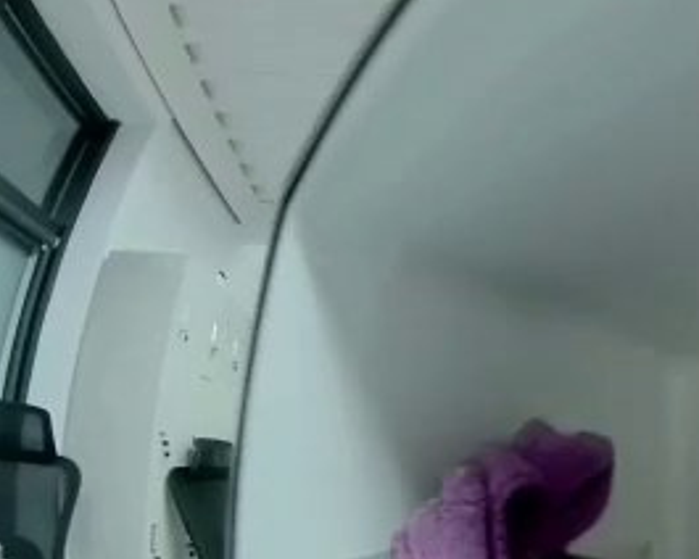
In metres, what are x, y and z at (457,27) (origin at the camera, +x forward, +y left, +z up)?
(0.054, -0.013, 0.037)

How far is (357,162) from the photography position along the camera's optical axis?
8.8 centimetres

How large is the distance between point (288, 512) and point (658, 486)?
0.18 meters

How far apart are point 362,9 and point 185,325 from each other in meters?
1.49

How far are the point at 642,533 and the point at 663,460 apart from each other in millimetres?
41

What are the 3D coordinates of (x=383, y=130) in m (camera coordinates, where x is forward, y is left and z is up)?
(0.077, -0.005, 0.028)

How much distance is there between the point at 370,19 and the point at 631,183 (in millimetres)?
1913

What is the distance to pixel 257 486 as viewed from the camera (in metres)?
0.10

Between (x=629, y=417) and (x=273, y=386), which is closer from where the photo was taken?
(x=273, y=386)

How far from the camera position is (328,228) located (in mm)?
112

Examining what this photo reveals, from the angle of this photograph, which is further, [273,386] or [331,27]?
[331,27]

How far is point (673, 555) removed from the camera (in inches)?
4.83

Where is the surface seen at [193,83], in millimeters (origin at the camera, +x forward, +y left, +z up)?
(2192, 867, 1047)

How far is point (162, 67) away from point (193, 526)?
2.00 metres

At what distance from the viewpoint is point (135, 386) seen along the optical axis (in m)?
1.56

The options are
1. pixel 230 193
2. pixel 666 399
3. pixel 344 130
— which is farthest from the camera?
pixel 230 193

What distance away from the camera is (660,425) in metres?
0.15

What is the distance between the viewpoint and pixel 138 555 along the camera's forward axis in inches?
50.16

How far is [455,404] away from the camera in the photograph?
118 millimetres

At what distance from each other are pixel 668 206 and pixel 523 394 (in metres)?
0.08

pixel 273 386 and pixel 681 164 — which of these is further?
pixel 273 386

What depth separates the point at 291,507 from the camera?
0.10 metres

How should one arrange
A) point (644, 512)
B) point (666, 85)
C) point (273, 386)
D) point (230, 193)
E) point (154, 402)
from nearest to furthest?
point (666, 85)
point (273, 386)
point (644, 512)
point (154, 402)
point (230, 193)
